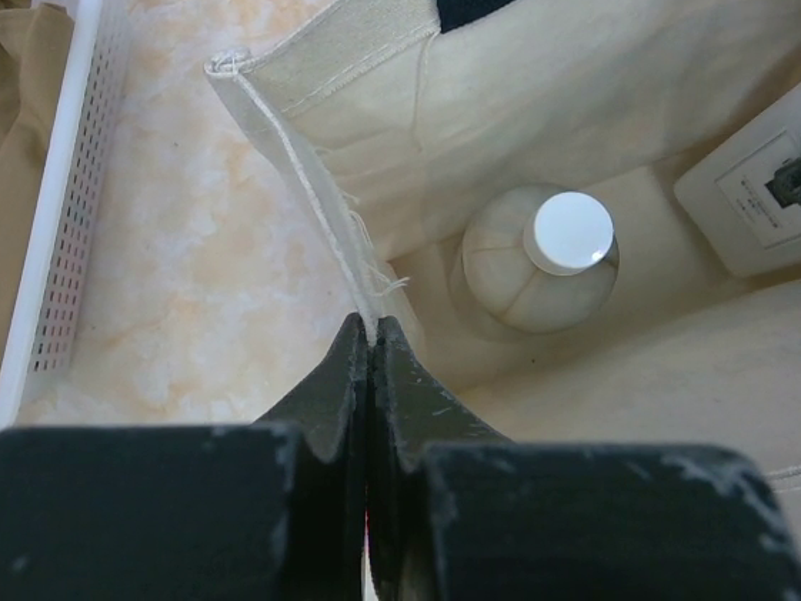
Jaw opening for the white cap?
1.3 in
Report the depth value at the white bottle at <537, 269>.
9.2 in
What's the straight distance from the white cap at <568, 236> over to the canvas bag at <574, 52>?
2.9 in
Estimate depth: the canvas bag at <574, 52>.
8.7 in
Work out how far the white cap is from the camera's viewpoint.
8.3 in
